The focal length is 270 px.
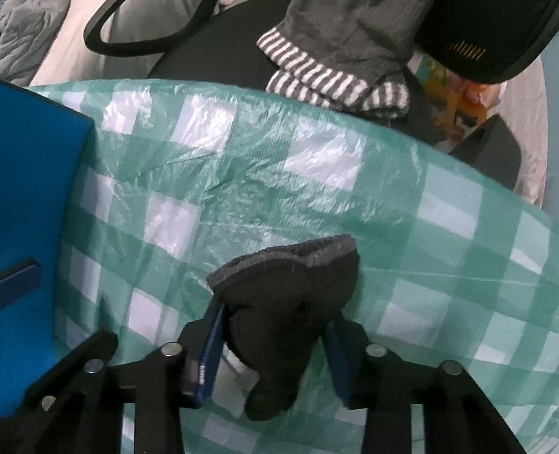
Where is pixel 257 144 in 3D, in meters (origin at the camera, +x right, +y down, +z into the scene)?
(-0.011, -0.042, 0.131)

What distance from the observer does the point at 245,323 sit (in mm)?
98

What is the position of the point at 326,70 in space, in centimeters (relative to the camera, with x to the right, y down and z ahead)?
(6.8, -22.4, 32.8)

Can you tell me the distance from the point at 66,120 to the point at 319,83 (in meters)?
0.311

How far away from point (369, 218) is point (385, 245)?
15 mm

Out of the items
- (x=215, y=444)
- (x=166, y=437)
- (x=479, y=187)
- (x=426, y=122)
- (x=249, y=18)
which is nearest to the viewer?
(x=166, y=437)

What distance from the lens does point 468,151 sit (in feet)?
0.641

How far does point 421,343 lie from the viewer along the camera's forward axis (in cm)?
11.7

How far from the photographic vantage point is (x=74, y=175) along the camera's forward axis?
0.153 metres

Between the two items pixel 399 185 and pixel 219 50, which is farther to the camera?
pixel 219 50

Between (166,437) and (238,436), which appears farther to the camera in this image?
(238,436)

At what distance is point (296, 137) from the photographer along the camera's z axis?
0.128 m

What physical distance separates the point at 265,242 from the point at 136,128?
0.363 ft

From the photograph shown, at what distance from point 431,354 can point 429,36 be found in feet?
1.186

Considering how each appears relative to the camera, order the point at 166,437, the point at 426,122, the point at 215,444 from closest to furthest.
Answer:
1. the point at 166,437
2. the point at 215,444
3. the point at 426,122

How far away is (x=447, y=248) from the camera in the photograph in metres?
0.116

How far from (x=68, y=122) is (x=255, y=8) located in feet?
1.414

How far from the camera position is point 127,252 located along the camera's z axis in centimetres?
14.3

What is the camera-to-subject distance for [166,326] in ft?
0.455

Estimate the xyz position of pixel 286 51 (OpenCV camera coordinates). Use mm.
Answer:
(13, -271, 345)

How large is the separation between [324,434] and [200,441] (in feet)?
0.288

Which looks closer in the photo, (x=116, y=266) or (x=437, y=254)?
(x=437, y=254)

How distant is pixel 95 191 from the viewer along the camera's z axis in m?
0.149
